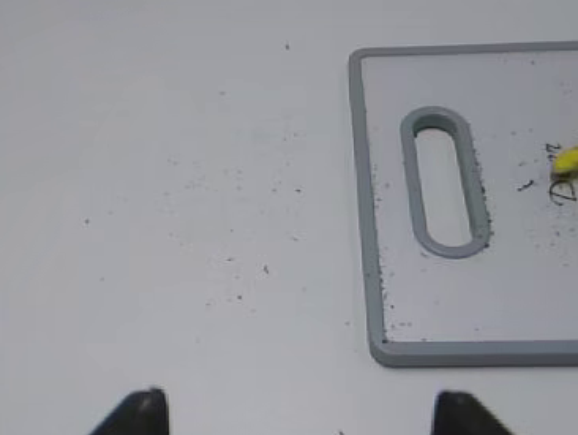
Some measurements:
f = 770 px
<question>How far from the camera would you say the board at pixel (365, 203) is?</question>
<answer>About 431 mm.</answer>
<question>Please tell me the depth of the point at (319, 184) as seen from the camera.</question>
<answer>About 445 mm.</answer>
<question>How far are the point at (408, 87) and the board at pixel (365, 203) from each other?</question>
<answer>About 96 mm.</answer>
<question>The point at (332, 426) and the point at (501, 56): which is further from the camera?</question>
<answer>The point at (501, 56).</answer>
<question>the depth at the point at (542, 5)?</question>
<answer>About 539 mm.</answer>
